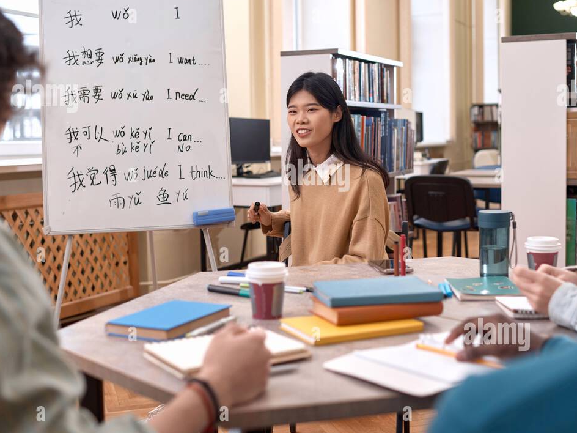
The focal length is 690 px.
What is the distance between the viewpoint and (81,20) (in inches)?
106

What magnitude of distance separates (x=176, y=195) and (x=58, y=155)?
18.8 inches

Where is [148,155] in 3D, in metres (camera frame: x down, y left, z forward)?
(-0.25, 0.56, 2.78)

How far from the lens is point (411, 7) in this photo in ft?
30.7

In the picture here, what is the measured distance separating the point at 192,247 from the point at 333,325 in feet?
12.9

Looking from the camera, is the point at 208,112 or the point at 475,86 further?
the point at 475,86

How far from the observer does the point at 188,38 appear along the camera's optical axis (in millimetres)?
2841

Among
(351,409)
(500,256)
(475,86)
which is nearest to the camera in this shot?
(351,409)

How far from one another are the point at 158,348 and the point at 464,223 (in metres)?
4.16

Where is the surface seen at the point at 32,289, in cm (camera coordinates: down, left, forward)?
(8, 29, 79)

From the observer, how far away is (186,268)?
517cm

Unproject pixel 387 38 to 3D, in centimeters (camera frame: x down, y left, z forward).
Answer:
(-215, -119, 823)

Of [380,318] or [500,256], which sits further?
[500,256]

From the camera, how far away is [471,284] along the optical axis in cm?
167

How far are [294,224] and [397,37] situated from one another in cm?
634

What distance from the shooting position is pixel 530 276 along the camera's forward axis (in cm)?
139

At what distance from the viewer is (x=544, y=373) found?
1.89ft

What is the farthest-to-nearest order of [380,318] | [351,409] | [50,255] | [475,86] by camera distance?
1. [475,86]
2. [50,255]
3. [380,318]
4. [351,409]

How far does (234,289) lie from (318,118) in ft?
3.92

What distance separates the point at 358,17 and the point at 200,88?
15.2 ft

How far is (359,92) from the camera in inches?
168

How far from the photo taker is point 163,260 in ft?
16.1

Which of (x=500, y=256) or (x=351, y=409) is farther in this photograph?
(x=500, y=256)
